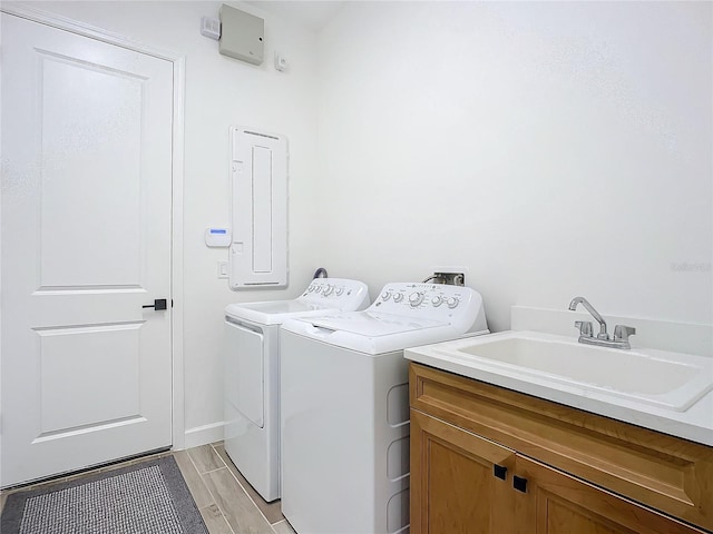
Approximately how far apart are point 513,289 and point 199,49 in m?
2.32

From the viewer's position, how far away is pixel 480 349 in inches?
50.4

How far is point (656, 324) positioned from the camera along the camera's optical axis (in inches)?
47.2

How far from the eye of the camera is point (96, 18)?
6.81 feet

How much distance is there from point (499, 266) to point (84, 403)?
2.23 m

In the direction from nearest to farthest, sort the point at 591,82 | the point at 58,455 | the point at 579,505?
the point at 579,505
the point at 591,82
the point at 58,455

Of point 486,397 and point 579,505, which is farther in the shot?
point 486,397

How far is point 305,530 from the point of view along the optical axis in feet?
4.94

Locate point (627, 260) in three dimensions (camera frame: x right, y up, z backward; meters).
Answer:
(0.91, 0.02, -1.27)

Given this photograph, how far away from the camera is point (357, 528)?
1.25m

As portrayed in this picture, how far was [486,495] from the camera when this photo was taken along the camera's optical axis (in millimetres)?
983

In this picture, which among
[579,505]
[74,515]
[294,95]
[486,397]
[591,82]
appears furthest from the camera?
[294,95]

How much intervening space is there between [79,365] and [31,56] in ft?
5.26

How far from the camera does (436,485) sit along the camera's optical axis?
1128 mm

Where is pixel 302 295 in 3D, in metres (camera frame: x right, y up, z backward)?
(-0.36, -0.19, -2.58)

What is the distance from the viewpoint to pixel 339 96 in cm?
268

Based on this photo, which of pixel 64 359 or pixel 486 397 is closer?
pixel 486 397

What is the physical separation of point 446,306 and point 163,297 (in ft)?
5.44

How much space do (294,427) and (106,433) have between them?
1254 millimetres

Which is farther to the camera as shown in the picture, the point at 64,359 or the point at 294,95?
the point at 294,95

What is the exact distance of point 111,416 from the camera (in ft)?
6.92

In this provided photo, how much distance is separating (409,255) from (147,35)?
6.51 feet

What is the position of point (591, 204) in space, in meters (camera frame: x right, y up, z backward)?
(0.84, 0.22, -1.36)
